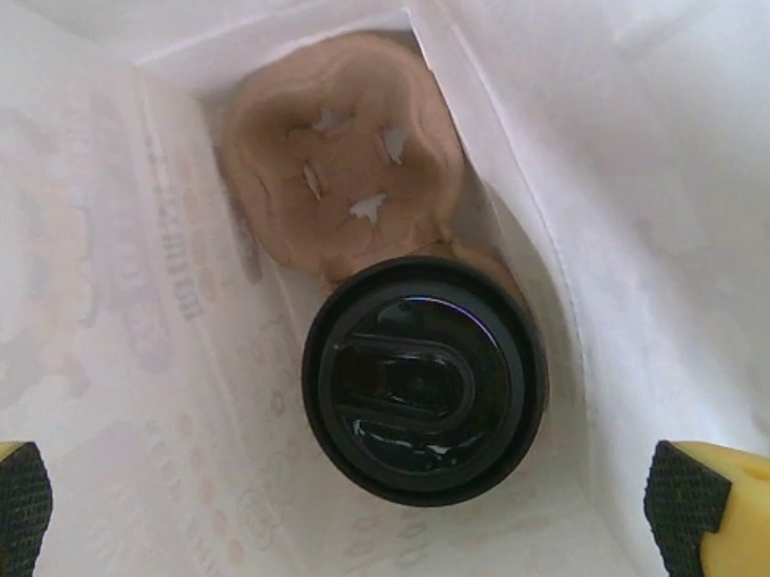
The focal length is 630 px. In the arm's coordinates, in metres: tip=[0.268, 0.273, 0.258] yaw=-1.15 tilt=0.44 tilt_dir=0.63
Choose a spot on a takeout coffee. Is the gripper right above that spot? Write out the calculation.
Takeout coffee: pixel (422, 379)
Where the gripper would land: (380, 332)
Error right in the picture ~ 0.015 m
Error up in the picture ~ -0.016 m
Picture right, in the arm's axes = (cos(yaw), sin(yaw)) = (cos(-1.15), sin(-1.15)) = (0.408, -0.913)
Picture up, in the arm's axes = (-sin(yaw), cos(yaw)) = (0.913, 0.408)
Move = error right * picture right + error up * picture up = 0.015 * (0.408, -0.913) + (-0.016) * (0.913, 0.408) = (-0.008, -0.020) m
Target = tip + move = (0.268, 0.273) + (-0.008, -0.020) = (0.260, 0.253) m
Distance to move = sqrt((-0.008)**2 + (-0.020)**2) = 0.022 m
Lined up (within 0.02 m)? 0.022 >= 0.02, so no
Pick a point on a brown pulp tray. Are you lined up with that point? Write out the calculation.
Brown pulp tray: pixel (330, 160)
Where the gripper would land: (380, 332)
Error right in the picture ~ -0.028 m
Error up in the picture ~ 0.070 m
Picture right, in the arm's axes = (cos(yaw), sin(yaw)) = (cos(-1.15), sin(-1.15)) = (0.408, -0.913)
Picture up, in the arm's axes = (-sin(yaw), cos(yaw)) = (0.913, 0.408)
Move = error right * picture right + error up * picture up = -0.028 * (0.408, -0.913) + 0.070 * (0.913, 0.408) = (0.052, 0.054) m
Target = tip + move = (0.268, 0.273) + (0.052, 0.054) = (0.320, 0.327) m
Distance to move = sqrt(0.052**2 + 0.054**2) = 0.075 m
Lined up (within 0.02 m)? 0.075 >= 0.02, so no
